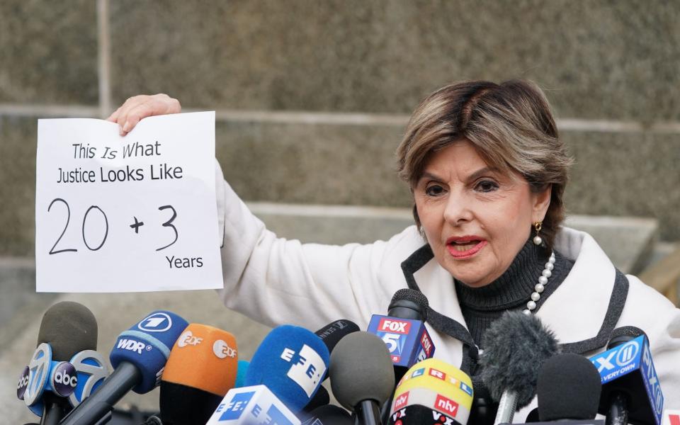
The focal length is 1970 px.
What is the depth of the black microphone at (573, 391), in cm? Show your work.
Edge pixels: (569, 353), (569, 420)
Actual size parallel to the image plane ≈ 6.0 cm
Apparent size = 420 - 353 = 67 px
Distance = focal length × actual size / apparent size = 1970 × 6.0 / 67 = 176.4 cm
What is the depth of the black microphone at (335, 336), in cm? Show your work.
Edge pixels: (325, 344), (354, 322)
Actual size parallel to the image plane ≈ 3.9 cm
Apparent size = √((354 - 325)² + (344 - 322)²) = 36 px
Distance = focal length × actual size / apparent size = 1970 × 3.9 / 36 = 213.4 cm
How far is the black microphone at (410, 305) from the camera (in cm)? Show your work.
Edge pixels: (390, 300), (427, 307)
Actual size parallel to the image plane ≈ 3.9 cm
Apparent size = √((427 - 390)² + (307 - 300)²) = 38 px
Distance = focal length × actual size / apparent size = 1970 × 3.9 / 38 = 202.2 cm
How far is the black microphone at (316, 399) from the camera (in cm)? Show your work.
Edge pixels: (324, 386), (304, 414)
Actual size parallel to the image plane ≈ 3.5 cm
Apparent size = √((324 - 304)² + (414 - 386)²) = 34 px
Distance = focal length × actual size / apparent size = 1970 × 3.5 / 34 = 202.8 cm
